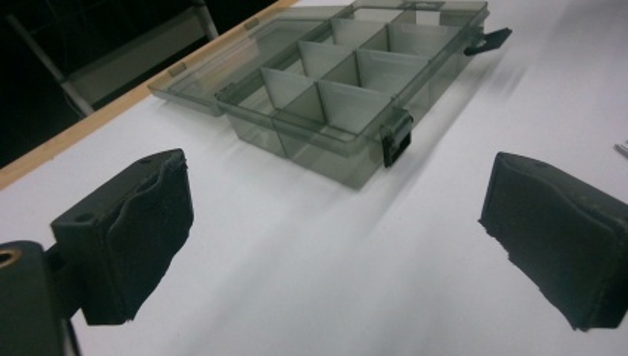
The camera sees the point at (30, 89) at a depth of 54.5 inches.
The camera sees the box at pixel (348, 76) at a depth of 10.0 inches.
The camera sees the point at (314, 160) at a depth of 8.5 inches.
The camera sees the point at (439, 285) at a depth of 6.1 inches.
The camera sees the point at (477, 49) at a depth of 9.4 inches.
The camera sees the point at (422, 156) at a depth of 8.5 inches.
